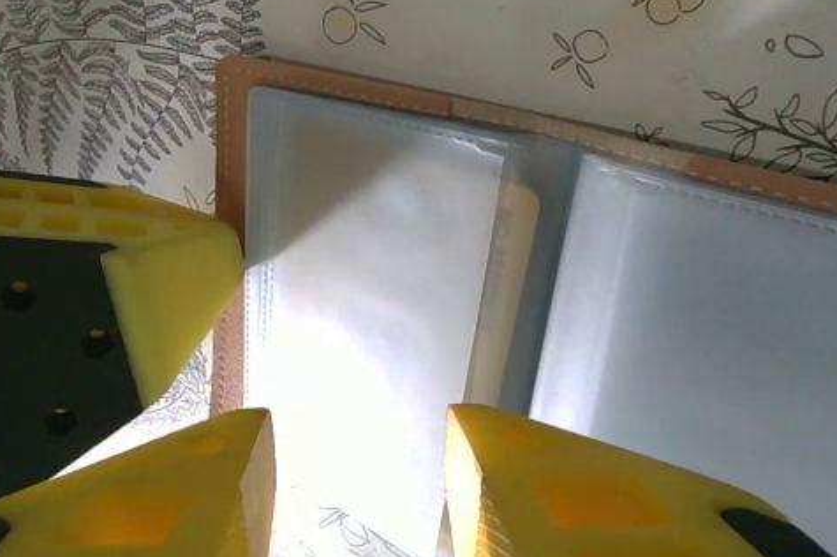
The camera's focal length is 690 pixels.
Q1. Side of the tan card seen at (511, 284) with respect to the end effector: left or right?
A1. right

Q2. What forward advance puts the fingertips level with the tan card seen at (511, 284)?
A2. 0.036 meters

